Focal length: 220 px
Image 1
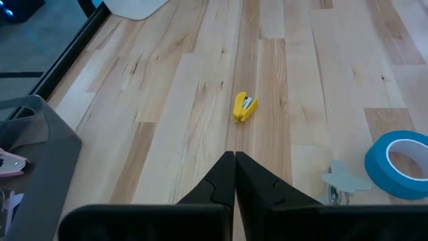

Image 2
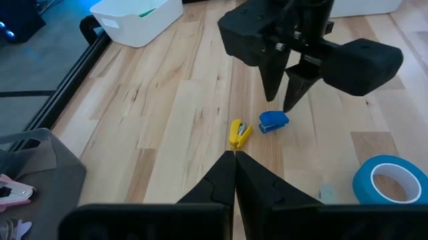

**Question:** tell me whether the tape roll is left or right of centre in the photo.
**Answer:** right

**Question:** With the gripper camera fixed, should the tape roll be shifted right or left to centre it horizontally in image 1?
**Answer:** left

